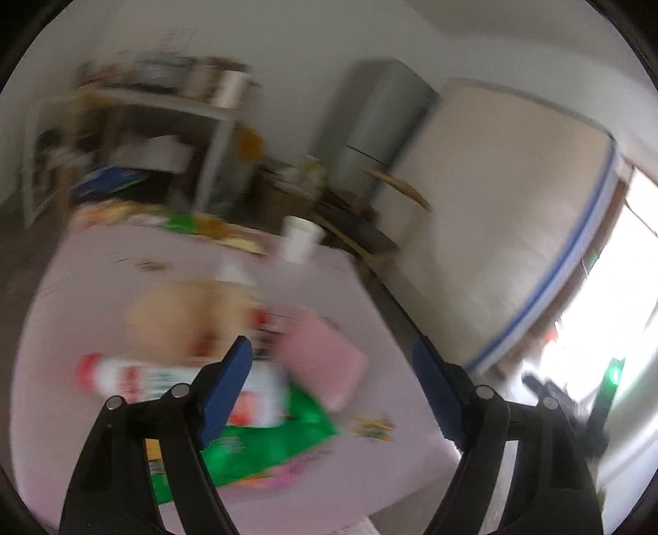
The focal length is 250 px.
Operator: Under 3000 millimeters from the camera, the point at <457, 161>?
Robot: Yes
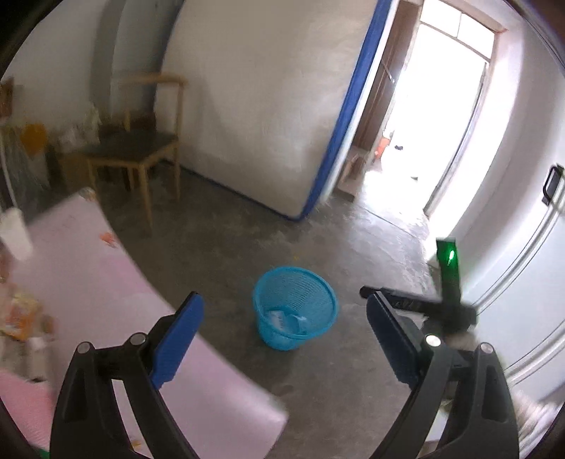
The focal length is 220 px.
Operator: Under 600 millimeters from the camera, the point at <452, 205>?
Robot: No
